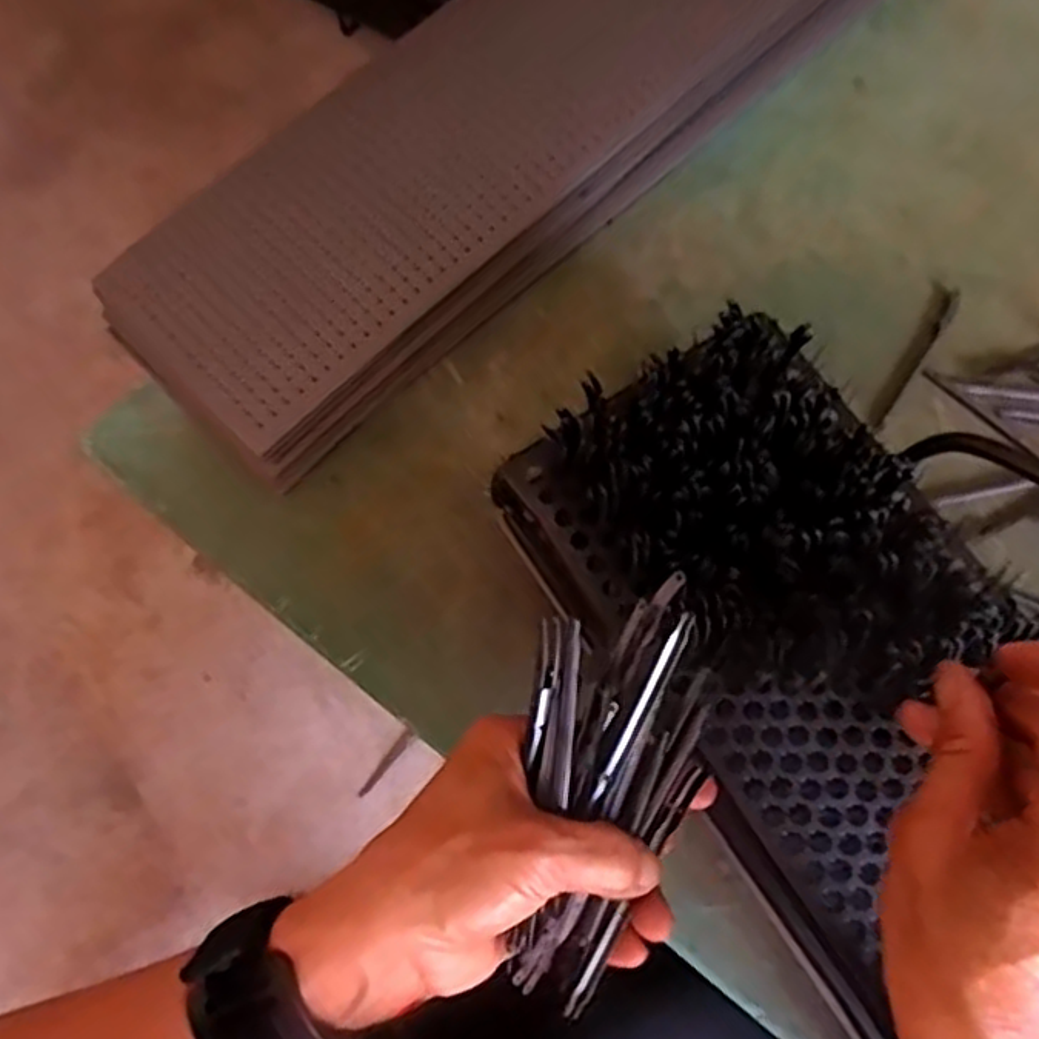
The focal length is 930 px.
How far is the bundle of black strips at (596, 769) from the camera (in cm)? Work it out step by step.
Opposite edges: (678, 575), (564, 1018)
Real size ≈ 15.5 cm
Size in the image = √((678 − 564)² + (1018 − 575)²) = 457 px
Depth = focal length × real size / size in the image = 930 × 15.5 / 457 = 31.5 cm
